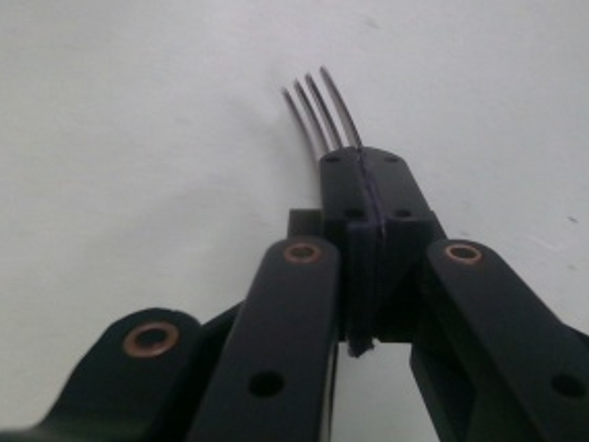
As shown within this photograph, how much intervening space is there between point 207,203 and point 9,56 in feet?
0.192

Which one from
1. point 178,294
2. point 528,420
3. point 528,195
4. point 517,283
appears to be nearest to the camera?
point 528,420

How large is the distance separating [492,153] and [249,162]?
3.14 inches

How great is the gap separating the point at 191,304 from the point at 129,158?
0.132 feet

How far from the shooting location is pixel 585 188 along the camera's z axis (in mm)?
150

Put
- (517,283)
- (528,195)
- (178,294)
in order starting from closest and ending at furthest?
(517,283), (178,294), (528,195)

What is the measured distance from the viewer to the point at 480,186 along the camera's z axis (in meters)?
0.140

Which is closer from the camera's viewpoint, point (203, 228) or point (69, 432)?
point (69, 432)

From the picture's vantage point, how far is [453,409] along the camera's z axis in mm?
71

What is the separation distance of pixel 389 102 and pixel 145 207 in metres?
0.077

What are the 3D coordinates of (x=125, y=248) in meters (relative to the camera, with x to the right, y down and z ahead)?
(-0.041, 0.007, 0.113)

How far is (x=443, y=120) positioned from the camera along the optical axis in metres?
0.140

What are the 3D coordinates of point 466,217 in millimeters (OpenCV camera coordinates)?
(54, -1, 137)

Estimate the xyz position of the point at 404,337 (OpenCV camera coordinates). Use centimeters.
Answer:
(2.2, 2.3, 8.7)

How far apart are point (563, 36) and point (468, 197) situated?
0.077 meters

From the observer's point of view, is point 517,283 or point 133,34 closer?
point 517,283

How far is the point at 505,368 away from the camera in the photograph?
0.176ft

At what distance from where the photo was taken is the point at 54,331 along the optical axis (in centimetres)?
10.7

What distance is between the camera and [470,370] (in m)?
0.062

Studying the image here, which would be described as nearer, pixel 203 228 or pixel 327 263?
pixel 327 263

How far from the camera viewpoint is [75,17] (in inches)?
4.67

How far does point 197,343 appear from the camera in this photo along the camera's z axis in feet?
0.210

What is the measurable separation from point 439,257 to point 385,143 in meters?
0.064
